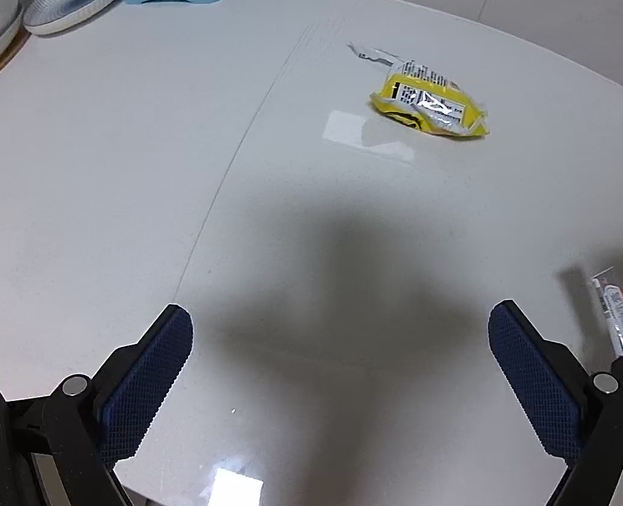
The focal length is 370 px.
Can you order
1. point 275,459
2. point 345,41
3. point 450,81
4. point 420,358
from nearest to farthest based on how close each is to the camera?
point 275,459 → point 420,358 → point 450,81 → point 345,41

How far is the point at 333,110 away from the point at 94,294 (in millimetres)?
242

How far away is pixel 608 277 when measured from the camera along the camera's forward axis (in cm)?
18.1

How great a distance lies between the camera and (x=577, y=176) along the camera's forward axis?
0.282 meters

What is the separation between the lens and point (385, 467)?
0.652 feet

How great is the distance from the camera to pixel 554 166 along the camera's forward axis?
0.285 metres

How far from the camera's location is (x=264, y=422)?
0.209 m

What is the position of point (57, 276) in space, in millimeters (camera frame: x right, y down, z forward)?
(-196, 24, 237)

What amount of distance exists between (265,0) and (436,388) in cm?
43.7

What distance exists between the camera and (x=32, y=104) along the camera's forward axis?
0.303m

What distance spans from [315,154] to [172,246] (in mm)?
129

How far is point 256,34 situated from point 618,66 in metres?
0.480

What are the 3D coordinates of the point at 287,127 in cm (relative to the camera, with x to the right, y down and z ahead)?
(-2.1, -10.2, 29.0)

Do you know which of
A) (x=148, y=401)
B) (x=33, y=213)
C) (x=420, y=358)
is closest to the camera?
(x=148, y=401)

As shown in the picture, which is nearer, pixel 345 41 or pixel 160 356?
pixel 160 356

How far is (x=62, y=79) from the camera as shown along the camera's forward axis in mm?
317

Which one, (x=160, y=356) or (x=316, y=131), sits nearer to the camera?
(x=160, y=356)

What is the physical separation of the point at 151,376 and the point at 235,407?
0.141 m

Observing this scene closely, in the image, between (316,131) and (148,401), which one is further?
(316,131)

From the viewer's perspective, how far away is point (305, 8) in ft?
1.178

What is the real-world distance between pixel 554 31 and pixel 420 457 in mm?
488

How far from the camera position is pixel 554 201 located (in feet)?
0.890

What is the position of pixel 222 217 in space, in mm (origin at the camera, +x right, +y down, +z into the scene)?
(-64, -24, 258)
